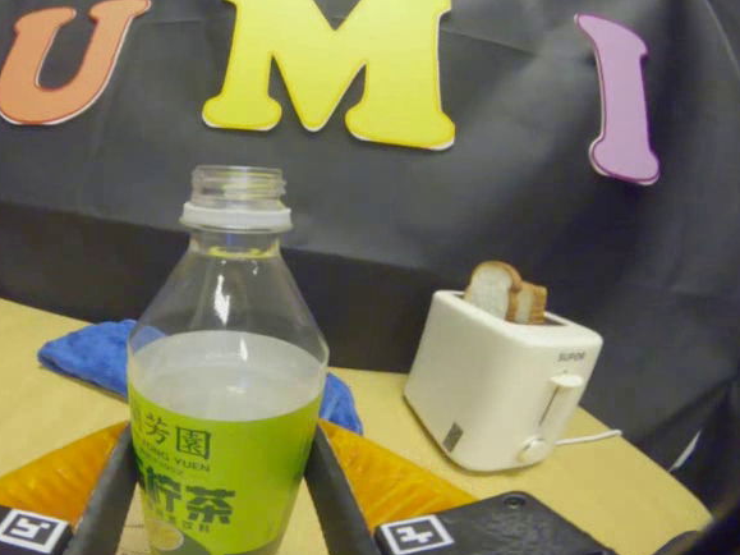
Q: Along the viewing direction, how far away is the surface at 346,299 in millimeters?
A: Roughly 551 mm
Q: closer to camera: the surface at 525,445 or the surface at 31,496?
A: The surface at 31,496
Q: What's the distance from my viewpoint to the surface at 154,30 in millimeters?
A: Roughly 489 mm
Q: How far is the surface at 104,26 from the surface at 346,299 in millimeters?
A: Roughly 677 mm
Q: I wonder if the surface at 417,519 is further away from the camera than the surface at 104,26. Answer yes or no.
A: No
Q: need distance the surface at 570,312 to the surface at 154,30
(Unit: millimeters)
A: Roughly 829 mm
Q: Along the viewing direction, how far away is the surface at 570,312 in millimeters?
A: Roughly 576 mm
